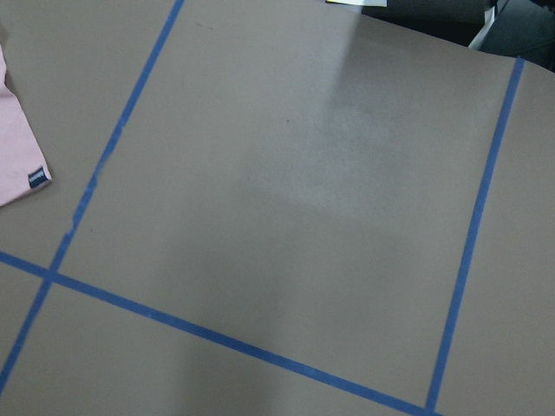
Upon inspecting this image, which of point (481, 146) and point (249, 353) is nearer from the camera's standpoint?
point (249, 353)

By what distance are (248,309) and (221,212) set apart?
0.108m

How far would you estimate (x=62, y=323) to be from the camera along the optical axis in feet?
1.343

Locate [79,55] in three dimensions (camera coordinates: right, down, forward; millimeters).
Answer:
(-246, -187, 495)

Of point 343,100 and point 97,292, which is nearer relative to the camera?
point 97,292

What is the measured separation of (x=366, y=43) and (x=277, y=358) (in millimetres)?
370

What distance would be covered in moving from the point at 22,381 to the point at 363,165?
0.417 metres

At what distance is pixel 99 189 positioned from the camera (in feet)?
1.471

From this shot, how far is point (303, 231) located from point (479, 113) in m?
0.244

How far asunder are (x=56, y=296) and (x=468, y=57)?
53.2 centimetres

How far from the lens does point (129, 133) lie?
1.523 feet

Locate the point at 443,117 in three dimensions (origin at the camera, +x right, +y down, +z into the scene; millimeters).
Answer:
(187, -101, 455)

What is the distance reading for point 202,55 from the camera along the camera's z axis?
0.489 meters

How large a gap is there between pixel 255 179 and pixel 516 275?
0.290m

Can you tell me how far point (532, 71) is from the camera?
1.509 ft

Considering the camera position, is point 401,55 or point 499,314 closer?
point 499,314

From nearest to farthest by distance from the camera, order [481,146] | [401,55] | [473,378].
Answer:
[473,378]
[481,146]
[401,55]

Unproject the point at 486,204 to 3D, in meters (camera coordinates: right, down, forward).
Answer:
(0.221, -0.002, 0.427)

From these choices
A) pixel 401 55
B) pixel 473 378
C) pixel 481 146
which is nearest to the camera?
pixel 473 378

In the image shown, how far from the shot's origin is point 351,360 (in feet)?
1.302

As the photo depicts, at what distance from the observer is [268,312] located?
40.8 centimetres

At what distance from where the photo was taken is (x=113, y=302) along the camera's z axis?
16.27 inches

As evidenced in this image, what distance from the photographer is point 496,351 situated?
39.6 centimetres
